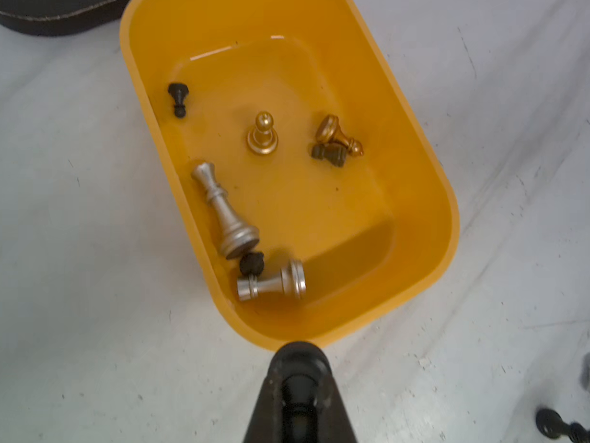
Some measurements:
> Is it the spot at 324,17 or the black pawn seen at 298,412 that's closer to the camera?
The black pawn seen at 298,412
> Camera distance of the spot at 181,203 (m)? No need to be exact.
0.18 metres
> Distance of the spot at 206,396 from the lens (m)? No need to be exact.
0.22 metres
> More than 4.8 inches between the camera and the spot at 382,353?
Yep
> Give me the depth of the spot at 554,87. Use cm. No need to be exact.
33 centimetres
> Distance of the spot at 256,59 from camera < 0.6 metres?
Yep
